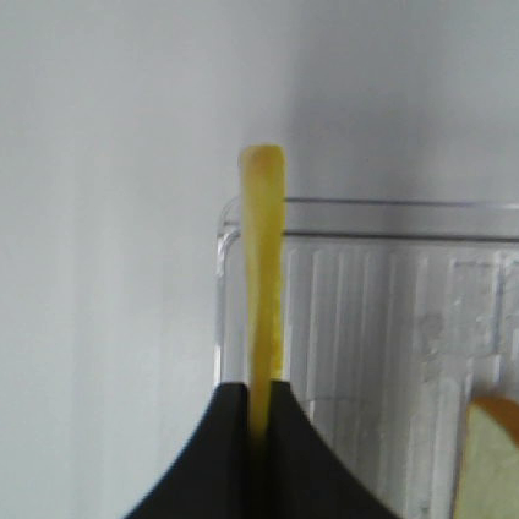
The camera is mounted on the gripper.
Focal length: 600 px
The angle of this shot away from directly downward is 5 deg.
